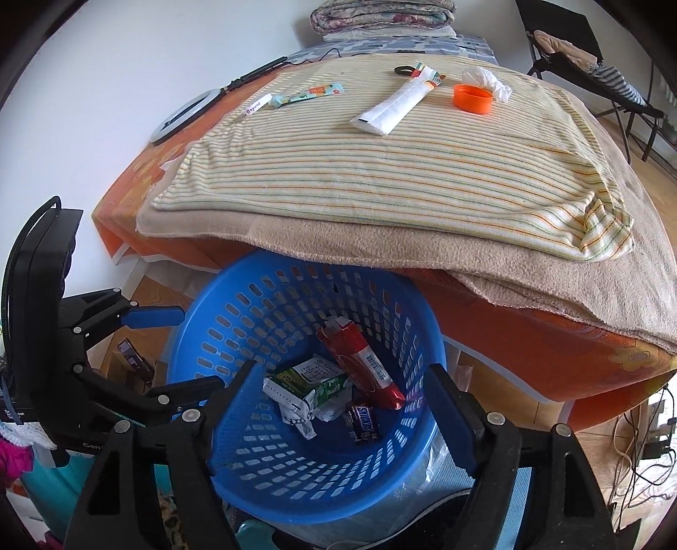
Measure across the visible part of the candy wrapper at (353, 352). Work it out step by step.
Real size ≈ 15.2 cm
Opposite edges: (328, 319), (397, 409)
Apparent size = √((397 - 328)² + (409 - 319)²) = 113 px
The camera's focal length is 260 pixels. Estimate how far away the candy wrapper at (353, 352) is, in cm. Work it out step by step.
Depth = focal length × real size / apparent size = 260 × 15.2 / 113 = 35.0 cm
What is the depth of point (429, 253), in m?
0.141
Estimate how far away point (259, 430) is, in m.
0.296
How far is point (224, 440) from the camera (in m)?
0.069
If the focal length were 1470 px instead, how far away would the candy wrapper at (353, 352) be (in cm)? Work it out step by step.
Depth = focal length × real size / apparent size = 1470 × 15.2 / 113 = 197.7 cm
